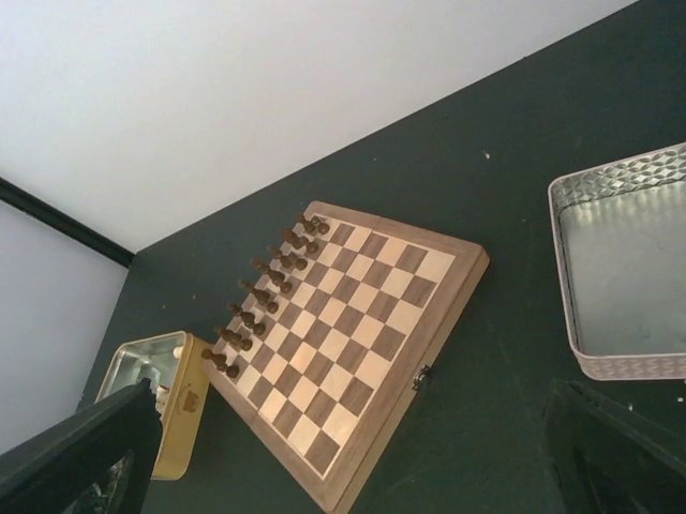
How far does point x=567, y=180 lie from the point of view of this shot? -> Maybe 37.7 centimetres.
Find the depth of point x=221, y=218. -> It's roughly 81.4 centimetres from the lens.
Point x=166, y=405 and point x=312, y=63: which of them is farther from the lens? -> I think point x=312, y=63.
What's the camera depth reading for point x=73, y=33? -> About 58.4 centimetres.
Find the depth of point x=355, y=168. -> 64.5 centimetres or so.
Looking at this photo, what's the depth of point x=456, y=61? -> 59.4 centimetres from the camera.
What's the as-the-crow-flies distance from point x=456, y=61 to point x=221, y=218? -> Straight line: 49.6 centimetres.
